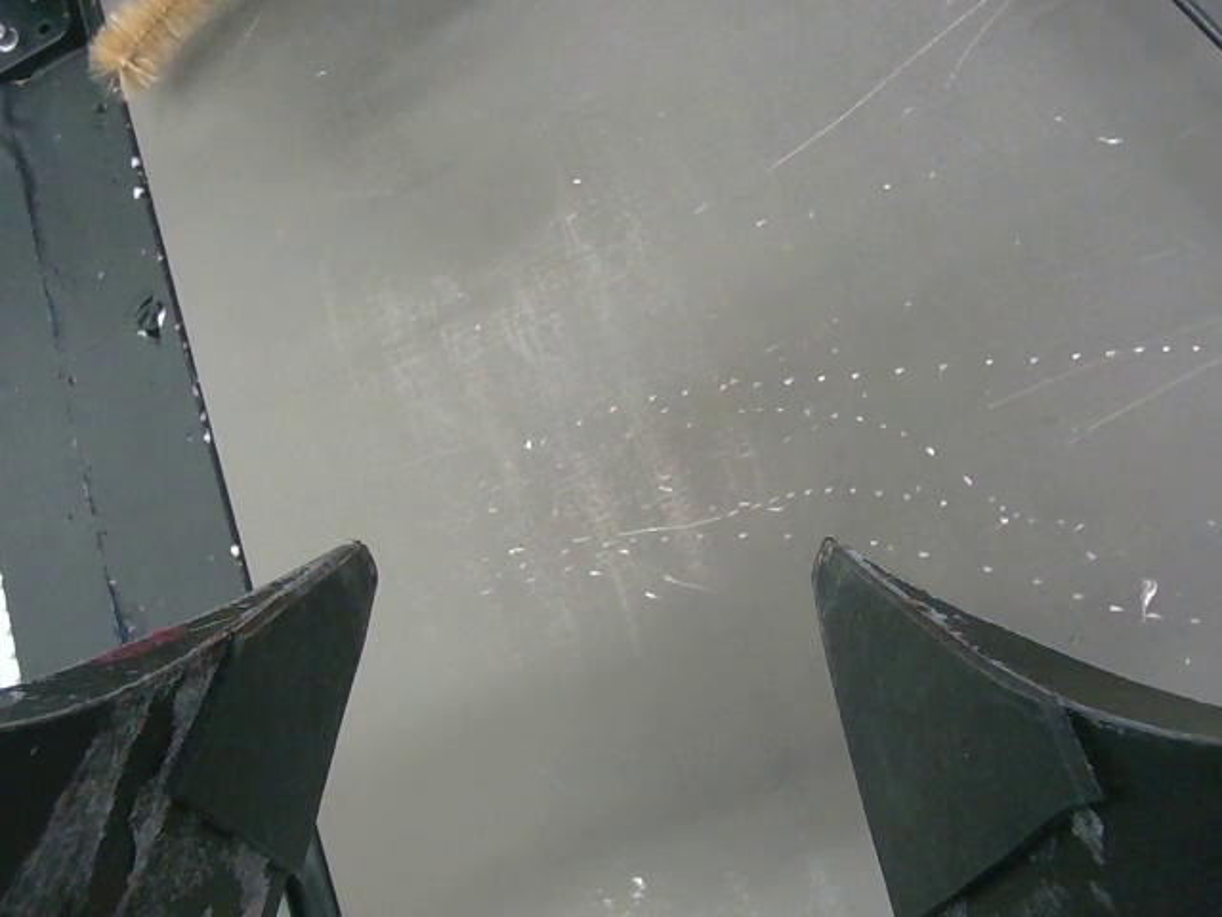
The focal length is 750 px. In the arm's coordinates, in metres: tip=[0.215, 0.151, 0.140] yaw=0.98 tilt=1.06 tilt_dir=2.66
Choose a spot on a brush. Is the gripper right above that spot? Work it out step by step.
Brush: pixel (142, 37)
Spot straight below the gripper: (666, 582)
Error right in the picture ≈ -0.256 m
Error up in the picture ≈ 0.265 m
Picture right, in the arm's axes = (cos(yaw), sin(yaw)) = (cos(0.98), sin(0.98)) = (0.557, 0.830)
Picture up, in the arm's axes = (-sin(yaw), cos(yaw)) = (-0.830, 0.557)
Move = error right × picture right + error up × picture up = -0.256 × (0.557, 0.830) + 0.265 × (-0.830, 0.557) = (-0.363, -0.065) m
Goal = tip + move = (0.215, 0.151) + (-0.363, -0.065) = (-0.148, 0.086) m
Distance to move = √((-0.363)² + (-0.065)²) = 0.369 m
Lined up (within 0.02 m)? 0.369 ≥ 0.02, so no
